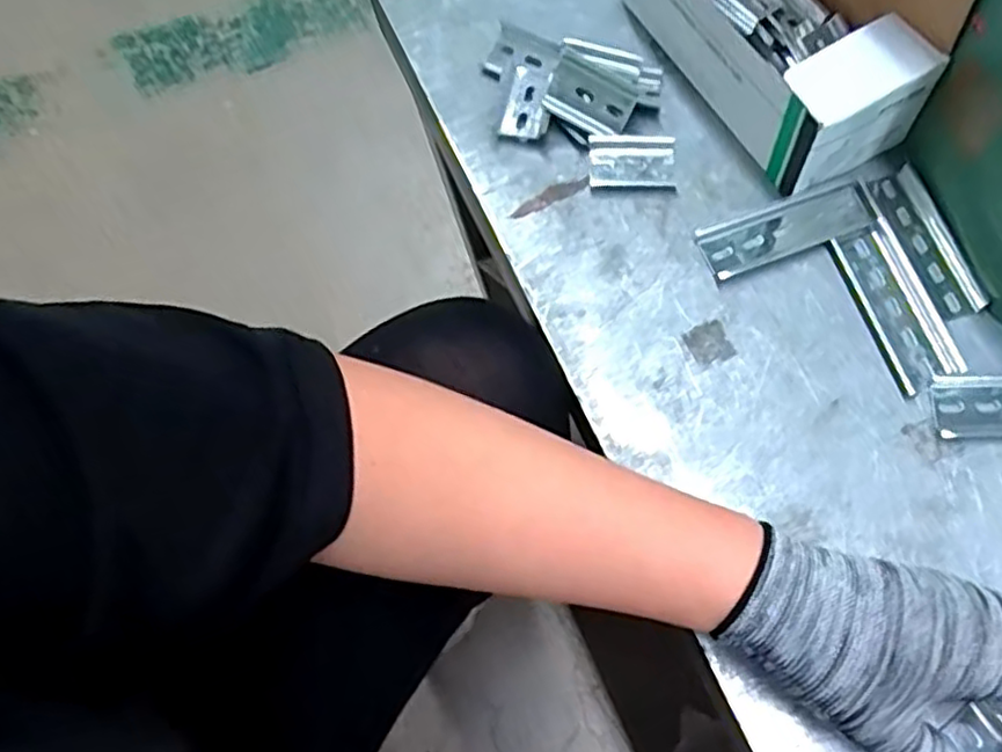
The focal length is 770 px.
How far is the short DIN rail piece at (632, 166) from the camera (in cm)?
46.5
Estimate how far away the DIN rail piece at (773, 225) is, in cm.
45.3
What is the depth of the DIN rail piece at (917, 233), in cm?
45.2
